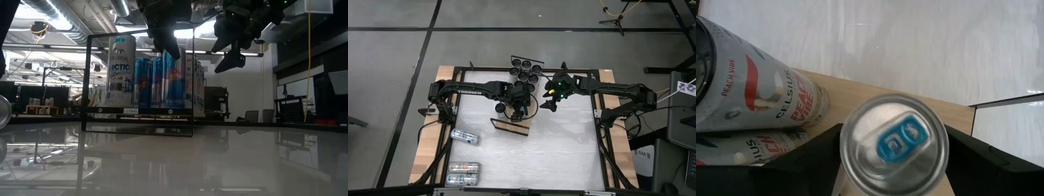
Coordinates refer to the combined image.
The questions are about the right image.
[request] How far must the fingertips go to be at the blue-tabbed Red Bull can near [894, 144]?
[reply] ~31 mm
